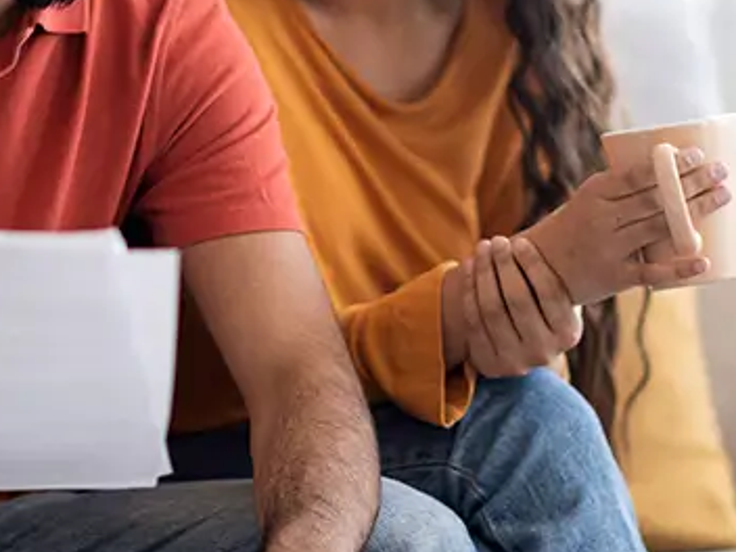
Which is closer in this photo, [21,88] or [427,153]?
[21,88]

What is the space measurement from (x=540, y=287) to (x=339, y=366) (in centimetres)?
16

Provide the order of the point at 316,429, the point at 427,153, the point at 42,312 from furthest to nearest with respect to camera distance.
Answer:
the point at 427,153, the point at 316,429, the point at 42,312

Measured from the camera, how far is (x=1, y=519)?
1.82 meters

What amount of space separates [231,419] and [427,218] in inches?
10.8

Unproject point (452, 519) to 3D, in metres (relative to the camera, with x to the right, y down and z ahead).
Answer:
(0.06, 0.16, 1.76)

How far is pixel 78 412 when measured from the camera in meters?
1.30

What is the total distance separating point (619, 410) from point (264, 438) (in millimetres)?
733

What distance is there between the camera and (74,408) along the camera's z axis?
1300mm

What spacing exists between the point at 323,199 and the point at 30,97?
1.24ft

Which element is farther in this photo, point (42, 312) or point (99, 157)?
point (99, 157)

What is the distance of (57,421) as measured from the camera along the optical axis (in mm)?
1305

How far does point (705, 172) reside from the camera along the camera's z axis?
1754 mm

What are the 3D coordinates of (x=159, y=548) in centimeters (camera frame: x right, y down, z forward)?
(-14, 18, 178)

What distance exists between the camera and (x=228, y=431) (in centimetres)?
203

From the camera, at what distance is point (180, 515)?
5.91 ft

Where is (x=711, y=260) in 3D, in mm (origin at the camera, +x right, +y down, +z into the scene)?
(231, -11, 1779)

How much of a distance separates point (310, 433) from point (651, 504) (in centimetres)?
76

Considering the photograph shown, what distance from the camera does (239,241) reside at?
1.86 m

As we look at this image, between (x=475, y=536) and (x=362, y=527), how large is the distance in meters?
0.22

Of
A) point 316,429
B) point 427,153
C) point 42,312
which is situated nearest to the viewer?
point 42,312

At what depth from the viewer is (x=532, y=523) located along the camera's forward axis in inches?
72.3
